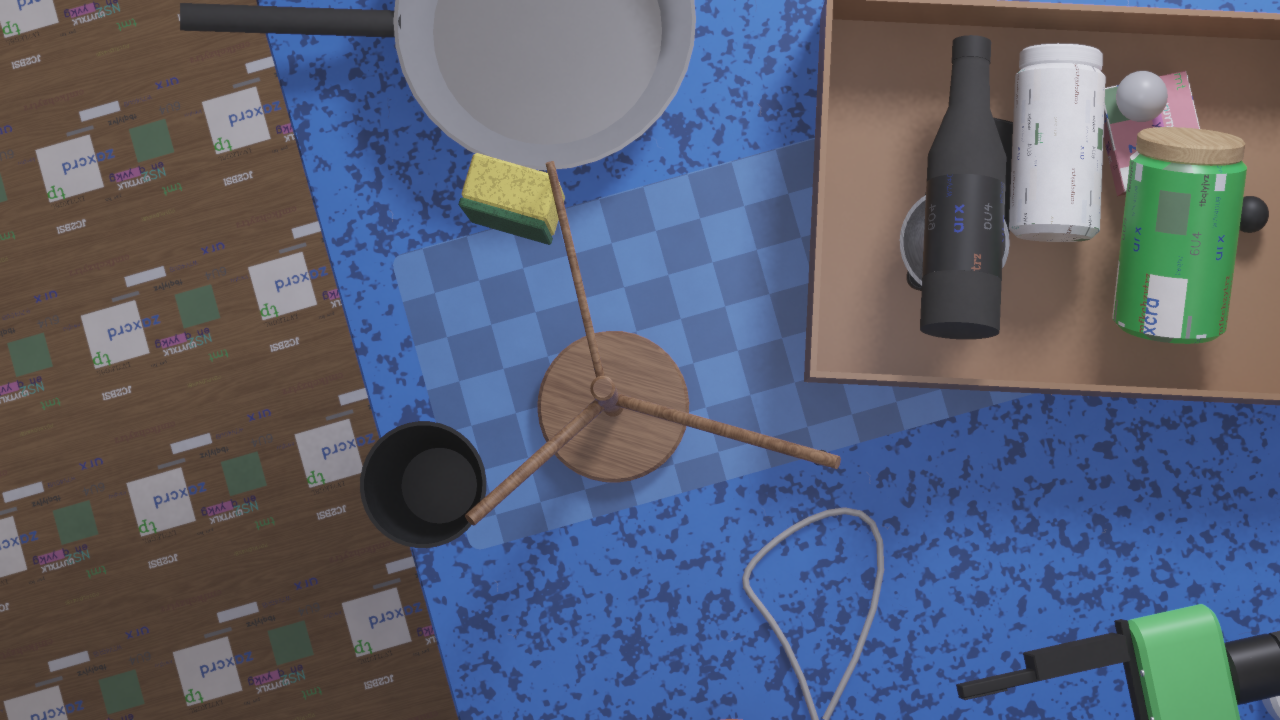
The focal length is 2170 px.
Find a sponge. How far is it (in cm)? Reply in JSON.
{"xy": [509, 199], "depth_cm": 143.4}
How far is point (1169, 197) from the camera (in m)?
1.634
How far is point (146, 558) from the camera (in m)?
2.622
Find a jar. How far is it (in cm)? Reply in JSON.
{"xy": [1057, 143], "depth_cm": 168.0}
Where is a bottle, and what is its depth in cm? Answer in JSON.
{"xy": [965, 206], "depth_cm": 163.7}
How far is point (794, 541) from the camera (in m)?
1.739
